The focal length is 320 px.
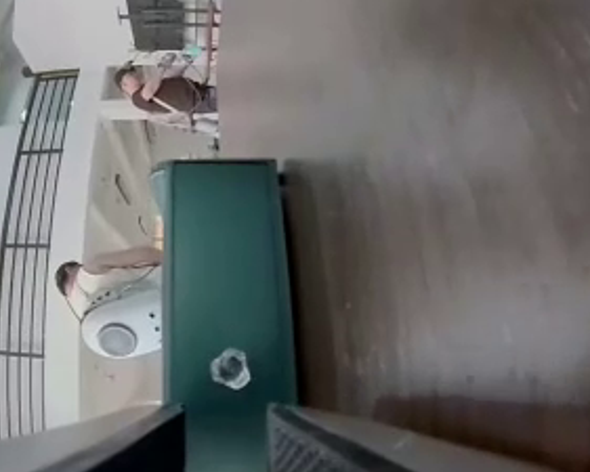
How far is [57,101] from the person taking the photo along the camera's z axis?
3972 millimetres

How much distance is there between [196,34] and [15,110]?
11.539 ft

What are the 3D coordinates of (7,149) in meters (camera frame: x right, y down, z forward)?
(-4.345, -1.469, 3.561)

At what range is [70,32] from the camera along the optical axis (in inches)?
131.12

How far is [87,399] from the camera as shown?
11.055 ft

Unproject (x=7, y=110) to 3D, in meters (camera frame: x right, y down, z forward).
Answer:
(-4.838, -2.373, 3.901)

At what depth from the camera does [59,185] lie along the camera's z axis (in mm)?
3641

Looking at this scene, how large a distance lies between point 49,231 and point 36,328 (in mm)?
1380

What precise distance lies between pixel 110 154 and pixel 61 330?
3.055 meters

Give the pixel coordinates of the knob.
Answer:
(229, 370)

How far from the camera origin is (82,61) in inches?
154.25

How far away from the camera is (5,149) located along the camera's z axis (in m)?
3.552

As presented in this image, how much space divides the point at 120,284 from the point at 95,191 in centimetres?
361.4

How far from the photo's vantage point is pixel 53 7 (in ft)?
9.367

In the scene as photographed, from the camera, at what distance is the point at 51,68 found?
3.858m
